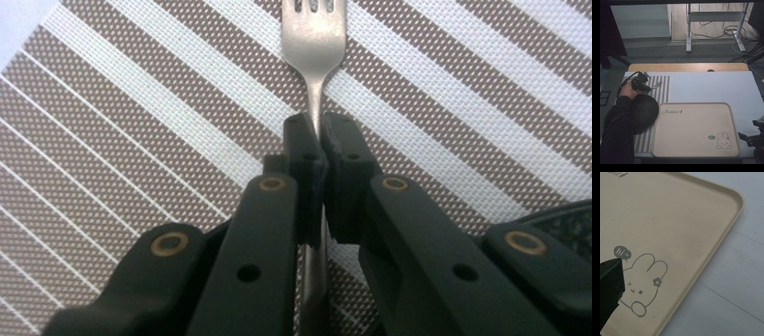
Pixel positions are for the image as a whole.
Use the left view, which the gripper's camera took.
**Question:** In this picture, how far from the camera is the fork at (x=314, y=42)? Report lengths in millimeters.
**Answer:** Maybe 108 mm.

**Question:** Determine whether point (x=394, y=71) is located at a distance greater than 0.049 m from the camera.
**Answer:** yes

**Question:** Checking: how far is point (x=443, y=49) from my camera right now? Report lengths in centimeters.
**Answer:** The depth is 10.9 cm.

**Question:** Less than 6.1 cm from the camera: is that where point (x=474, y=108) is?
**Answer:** no

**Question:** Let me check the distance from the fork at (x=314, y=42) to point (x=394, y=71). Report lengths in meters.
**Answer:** 0.031 m

